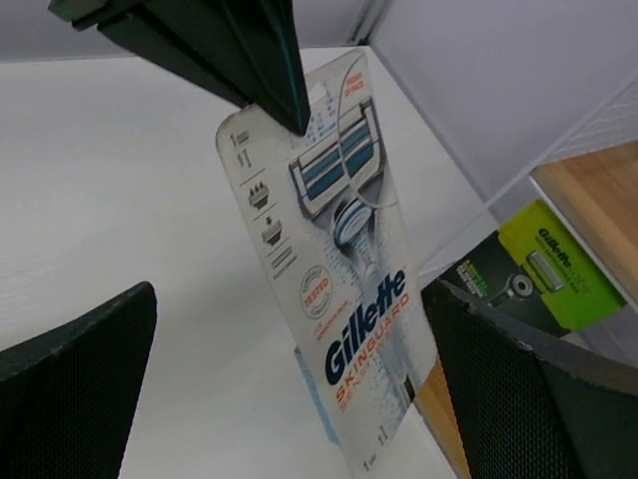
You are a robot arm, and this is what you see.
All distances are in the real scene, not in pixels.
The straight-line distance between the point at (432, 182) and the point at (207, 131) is 299 millimeters.
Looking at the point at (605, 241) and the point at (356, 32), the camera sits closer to the point at (605, 241).
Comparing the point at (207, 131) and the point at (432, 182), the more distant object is the point at (432, 182).
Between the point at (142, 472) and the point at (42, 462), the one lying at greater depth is the point at (142, 472).
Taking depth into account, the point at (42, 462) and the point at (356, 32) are 814 millimeters apart.
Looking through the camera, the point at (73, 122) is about 489 millimeters away.
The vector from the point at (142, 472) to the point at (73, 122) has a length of 349 millimeters.
